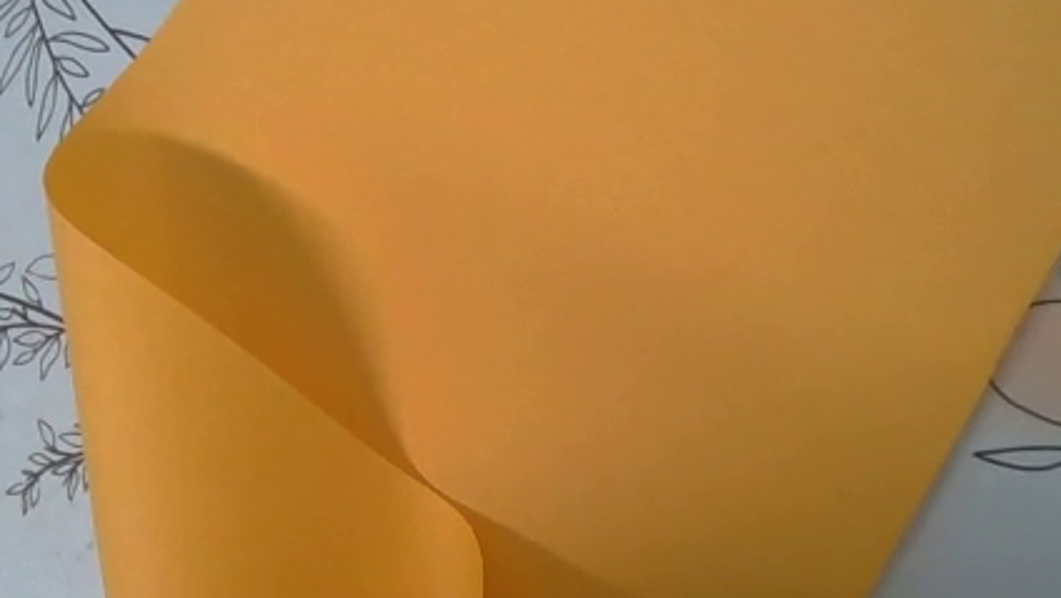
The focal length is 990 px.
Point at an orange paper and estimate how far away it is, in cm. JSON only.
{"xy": [586, 183], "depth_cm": 9.7}
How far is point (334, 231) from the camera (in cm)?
10.7
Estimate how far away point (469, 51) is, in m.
0.103
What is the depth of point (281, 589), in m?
0.103
